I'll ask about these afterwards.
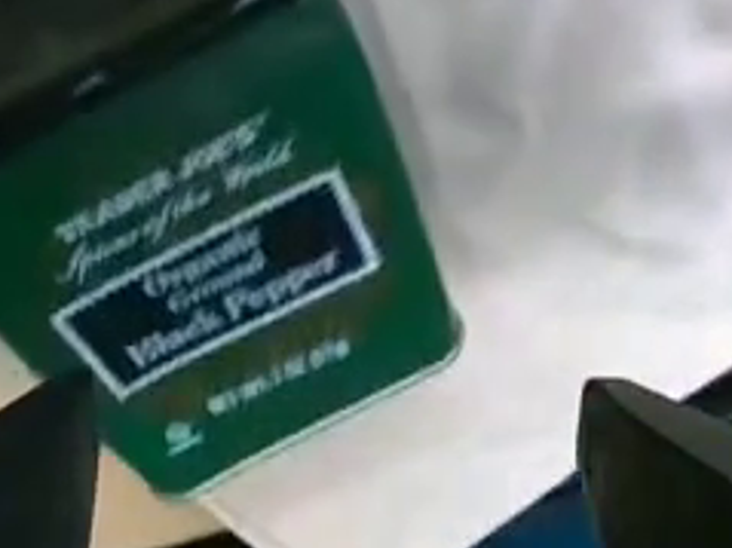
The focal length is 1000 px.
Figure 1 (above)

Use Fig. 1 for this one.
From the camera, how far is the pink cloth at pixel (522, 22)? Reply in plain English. The range from the camera to the pink cloth at pixel (522, 22) is 5.7 inches.
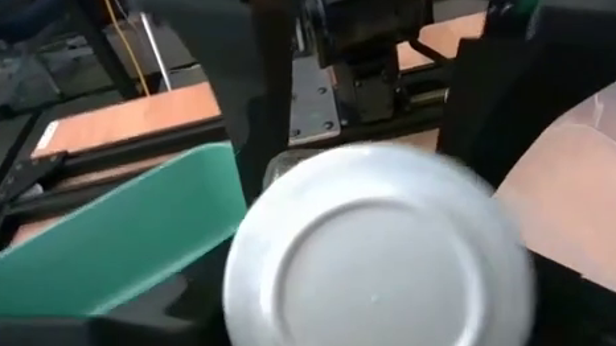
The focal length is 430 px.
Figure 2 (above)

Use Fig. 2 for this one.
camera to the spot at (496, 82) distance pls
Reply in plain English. The estimated depth of the spot at (496, 82) from the camera is 3.7 inches.
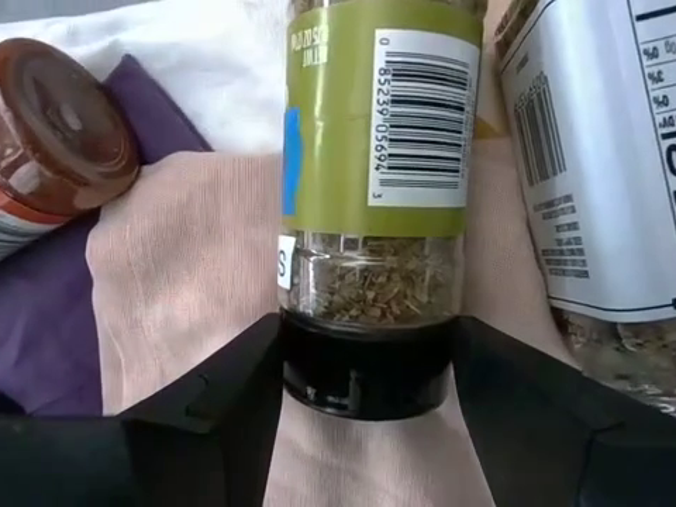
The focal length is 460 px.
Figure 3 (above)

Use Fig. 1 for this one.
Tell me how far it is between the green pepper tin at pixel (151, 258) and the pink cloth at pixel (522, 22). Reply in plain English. Going straight from the green pepper tin at pixel (151, 258) to the pink cloth at pixel (522, 22) covers 2.5 inches.
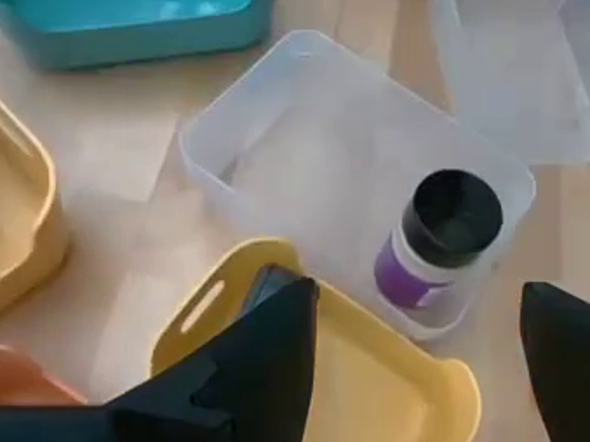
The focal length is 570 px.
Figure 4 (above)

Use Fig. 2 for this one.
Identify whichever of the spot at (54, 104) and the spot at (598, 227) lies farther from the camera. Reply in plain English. Measured from the camera, the farther of the spot at (54, 104) and the spot at (598, 227) is the spot at (54, 104).
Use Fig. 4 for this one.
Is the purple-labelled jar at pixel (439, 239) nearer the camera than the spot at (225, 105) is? Yes.
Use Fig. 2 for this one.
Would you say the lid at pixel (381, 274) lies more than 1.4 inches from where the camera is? Yes.
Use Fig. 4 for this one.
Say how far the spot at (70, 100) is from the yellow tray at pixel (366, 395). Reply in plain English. The direct distance between the spot at (70, 100) and the yellow tray at pixel (366, 395) works out to 11.1 inches.
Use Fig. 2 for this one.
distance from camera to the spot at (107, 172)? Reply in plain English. The spot at (107, 172) lies at roughly 17.6 inches from the camera.
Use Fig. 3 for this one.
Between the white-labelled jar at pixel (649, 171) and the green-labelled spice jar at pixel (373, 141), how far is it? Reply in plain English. As the crow flies, the green-labelled spice jar at pixel (373, 141) to the white-labelled jar at pixel (649, 171) is 1.9 inches.
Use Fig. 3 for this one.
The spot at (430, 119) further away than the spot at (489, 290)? No.
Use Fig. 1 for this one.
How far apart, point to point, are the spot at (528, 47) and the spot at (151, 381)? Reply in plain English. A straight line from the spot at (528, 47) to the spot at (151, 381) would be 2.9 inches long.
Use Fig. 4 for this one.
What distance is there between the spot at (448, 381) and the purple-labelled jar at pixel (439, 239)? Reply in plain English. The spot at (448, 381) and the purple-labelled jar at pixel (439, 239) sit about 3.6 inches from each other.
